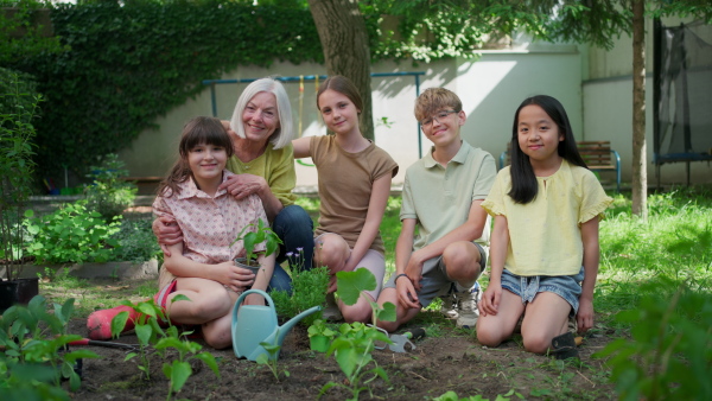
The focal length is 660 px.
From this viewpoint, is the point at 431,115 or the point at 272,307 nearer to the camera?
the point at 272,307

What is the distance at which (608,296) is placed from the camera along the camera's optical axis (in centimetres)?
318

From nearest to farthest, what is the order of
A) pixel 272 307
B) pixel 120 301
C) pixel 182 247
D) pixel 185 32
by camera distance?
pixel 272 307
pixel 182 247
pixel 120 301
pixel 185 32

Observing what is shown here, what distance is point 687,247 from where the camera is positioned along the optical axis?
3.77 ft

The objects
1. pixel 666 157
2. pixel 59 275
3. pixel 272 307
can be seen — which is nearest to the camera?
pixel 272 307

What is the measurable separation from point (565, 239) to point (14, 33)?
31.4 ft

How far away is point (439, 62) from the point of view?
1117cm

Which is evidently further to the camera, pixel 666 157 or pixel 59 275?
pixel 666 157

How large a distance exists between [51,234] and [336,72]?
2.79m

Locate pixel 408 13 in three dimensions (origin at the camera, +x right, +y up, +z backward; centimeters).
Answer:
(58, 204, -721)

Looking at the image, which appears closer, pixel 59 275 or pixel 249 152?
pixel 249 152

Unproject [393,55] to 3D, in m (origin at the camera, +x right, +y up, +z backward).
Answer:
(0.62, 2.40, -10.91)

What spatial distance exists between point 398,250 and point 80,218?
2.58m

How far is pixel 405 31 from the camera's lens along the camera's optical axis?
432 inches

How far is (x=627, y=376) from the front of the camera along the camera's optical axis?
104 cm

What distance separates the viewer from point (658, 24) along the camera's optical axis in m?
7.33

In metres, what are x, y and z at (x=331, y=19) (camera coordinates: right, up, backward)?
(-0.21, 1.59, -5.82)

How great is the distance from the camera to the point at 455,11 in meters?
5.85

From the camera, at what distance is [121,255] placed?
448cm

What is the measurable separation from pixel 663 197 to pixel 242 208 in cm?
513

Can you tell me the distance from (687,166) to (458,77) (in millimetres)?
4361

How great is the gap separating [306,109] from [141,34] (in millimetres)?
2866

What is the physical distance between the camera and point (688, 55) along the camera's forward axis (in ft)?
24.0
